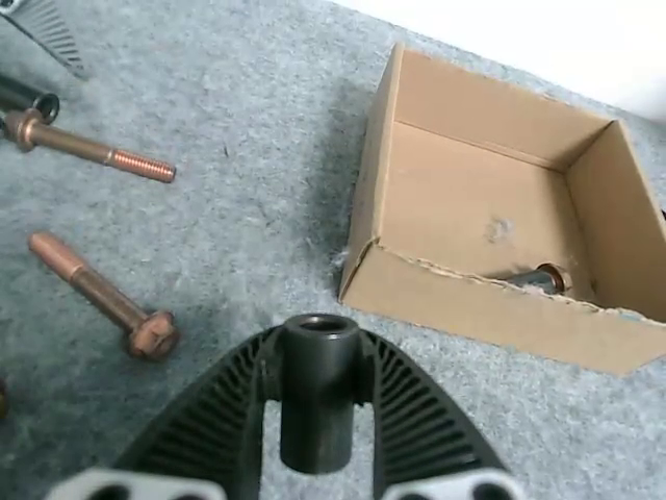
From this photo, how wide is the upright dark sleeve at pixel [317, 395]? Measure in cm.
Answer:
1.9 centimetres.
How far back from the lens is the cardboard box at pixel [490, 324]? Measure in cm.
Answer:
21.2 centimetres.
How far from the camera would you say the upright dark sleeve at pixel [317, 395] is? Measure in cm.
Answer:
10.6 centimetres.
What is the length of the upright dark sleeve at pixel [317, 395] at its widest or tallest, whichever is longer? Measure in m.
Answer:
0.037 metres.
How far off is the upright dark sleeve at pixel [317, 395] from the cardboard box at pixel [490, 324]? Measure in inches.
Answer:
5.0 inches.
